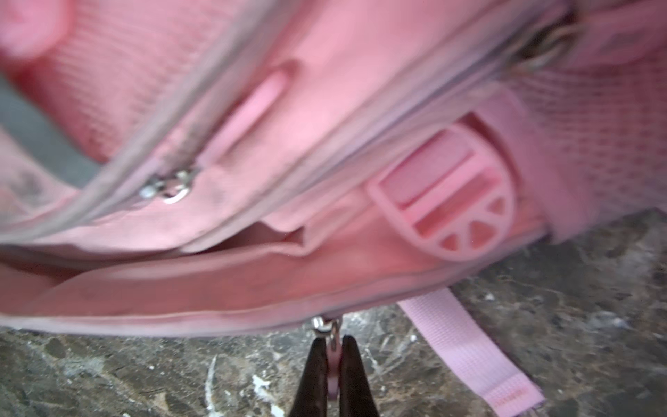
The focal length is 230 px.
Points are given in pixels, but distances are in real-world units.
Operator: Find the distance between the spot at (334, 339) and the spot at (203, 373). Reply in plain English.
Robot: ~0.13 m
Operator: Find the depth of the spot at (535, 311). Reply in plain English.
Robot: The spot at (535, 311) sits about 0.12 m away.
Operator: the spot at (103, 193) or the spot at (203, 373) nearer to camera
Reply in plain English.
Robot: That would be the spot at (103, 193).
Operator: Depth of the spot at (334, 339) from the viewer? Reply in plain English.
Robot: 0.09 m or so.
